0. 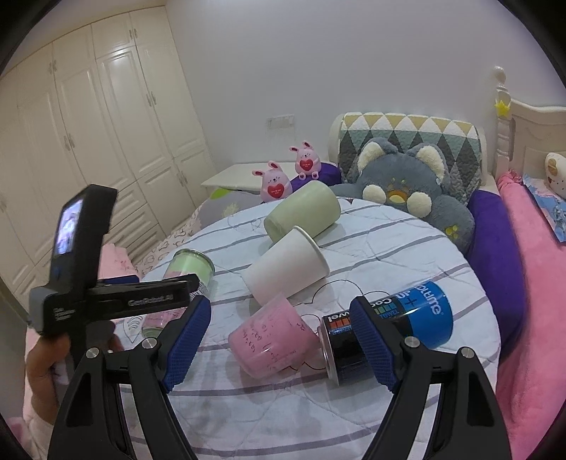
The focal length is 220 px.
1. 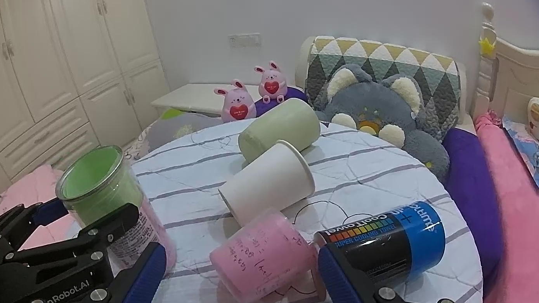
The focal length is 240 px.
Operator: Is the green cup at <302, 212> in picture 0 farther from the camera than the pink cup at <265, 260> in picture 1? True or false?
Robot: true
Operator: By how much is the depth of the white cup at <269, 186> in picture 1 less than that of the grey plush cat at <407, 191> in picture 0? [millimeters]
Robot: 435 mm
